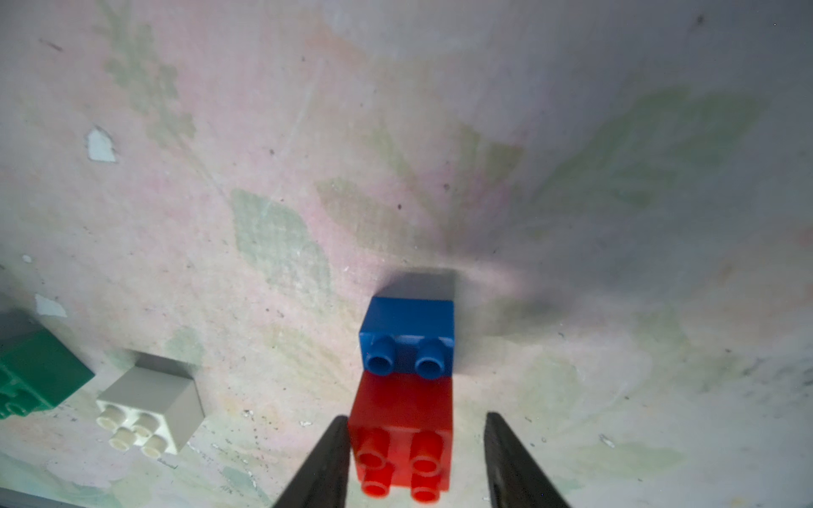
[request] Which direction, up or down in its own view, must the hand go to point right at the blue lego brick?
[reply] up
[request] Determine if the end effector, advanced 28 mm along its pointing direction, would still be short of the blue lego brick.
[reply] no
